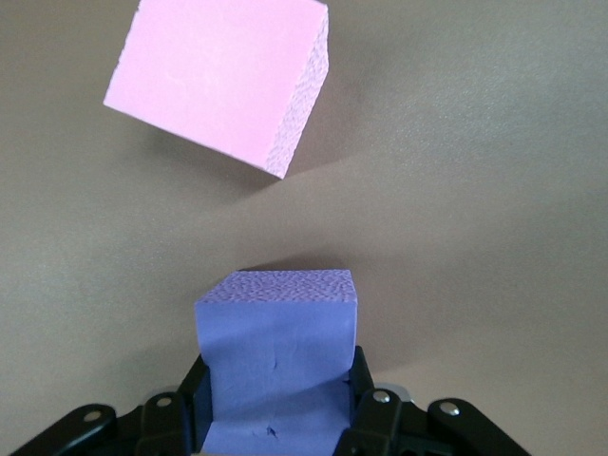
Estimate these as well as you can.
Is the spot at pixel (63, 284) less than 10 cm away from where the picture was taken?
No.
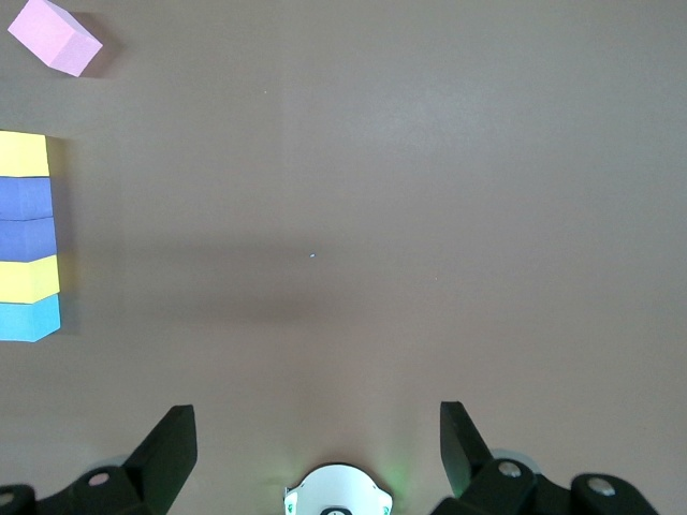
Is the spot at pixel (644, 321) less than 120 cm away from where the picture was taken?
Yes.
